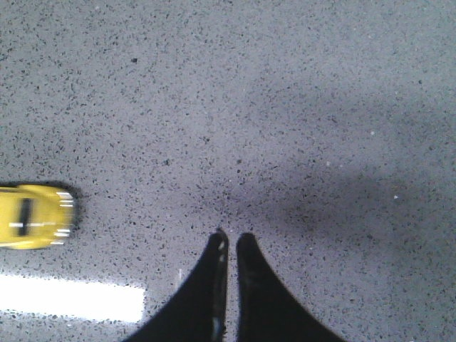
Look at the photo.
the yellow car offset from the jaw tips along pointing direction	12.2 cm.
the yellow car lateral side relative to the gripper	Left.
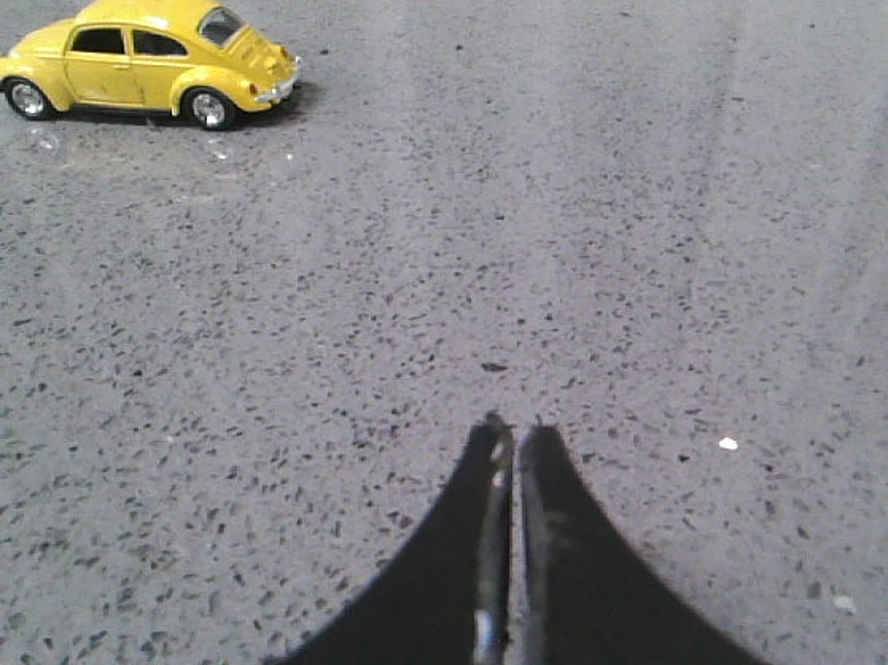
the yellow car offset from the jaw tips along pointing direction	19.2 cm.
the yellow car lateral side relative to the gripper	Left.
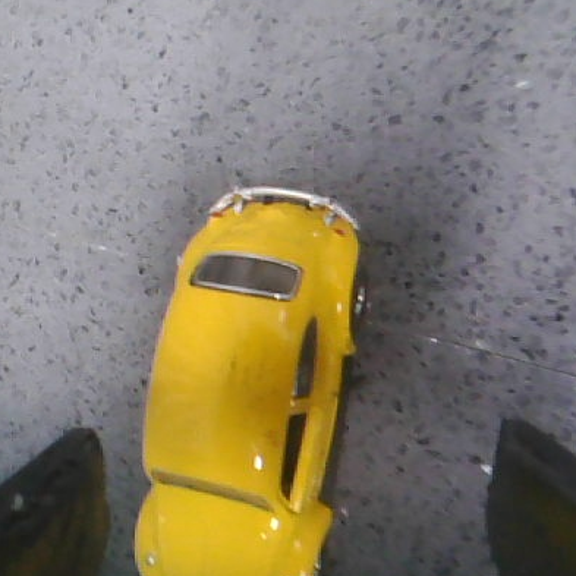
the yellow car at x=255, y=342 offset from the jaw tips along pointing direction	5.3 cm.
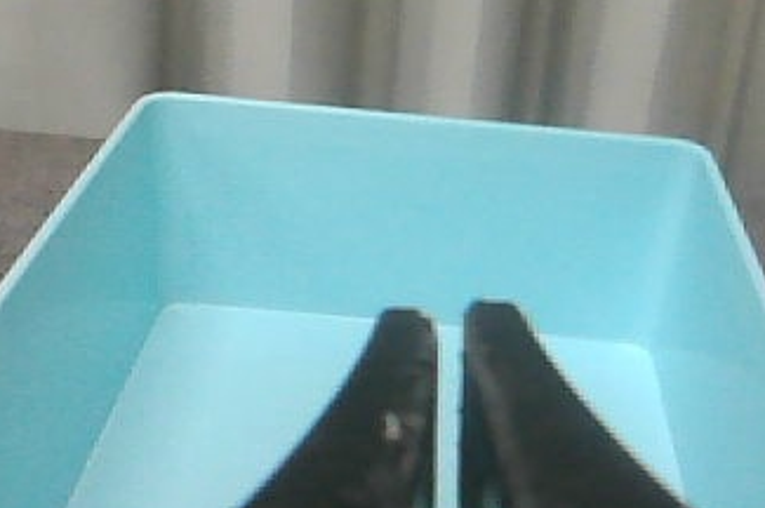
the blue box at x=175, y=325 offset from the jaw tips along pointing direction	35.3 cm.
